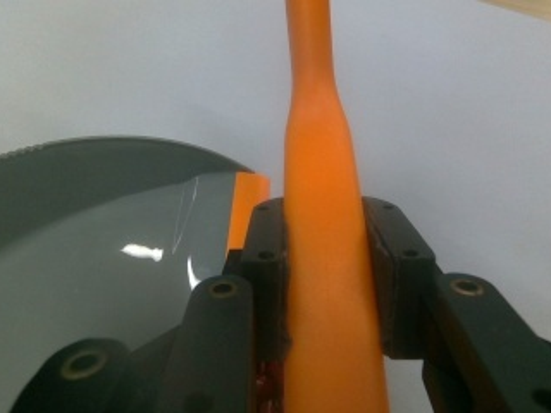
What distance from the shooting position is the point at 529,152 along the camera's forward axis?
19.6 centimetres

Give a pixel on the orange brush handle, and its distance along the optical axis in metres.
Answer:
(321, 258), 0.089 metres

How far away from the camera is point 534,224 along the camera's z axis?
171 mm

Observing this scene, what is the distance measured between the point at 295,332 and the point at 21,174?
0.547ft

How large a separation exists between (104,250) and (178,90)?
0.12 meters

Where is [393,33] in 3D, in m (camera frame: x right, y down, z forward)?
(0.085, -0.125, 0.266)

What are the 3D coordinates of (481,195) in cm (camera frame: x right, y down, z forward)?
(10.2, -0.6, 18.1)

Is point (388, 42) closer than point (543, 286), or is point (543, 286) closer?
point (543, 286)

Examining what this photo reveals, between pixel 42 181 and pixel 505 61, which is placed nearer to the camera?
pixel 42 181

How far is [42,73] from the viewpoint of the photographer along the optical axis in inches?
10.14

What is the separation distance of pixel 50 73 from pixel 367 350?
0.28 metres

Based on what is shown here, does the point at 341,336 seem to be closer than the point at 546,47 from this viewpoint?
Yes

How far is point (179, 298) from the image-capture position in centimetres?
15.8

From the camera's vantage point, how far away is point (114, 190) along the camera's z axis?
0.607 feet

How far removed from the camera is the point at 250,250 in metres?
0.08

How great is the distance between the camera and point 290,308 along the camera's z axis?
0.08 metres

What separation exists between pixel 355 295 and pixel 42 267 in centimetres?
14.5

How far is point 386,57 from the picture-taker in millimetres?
250
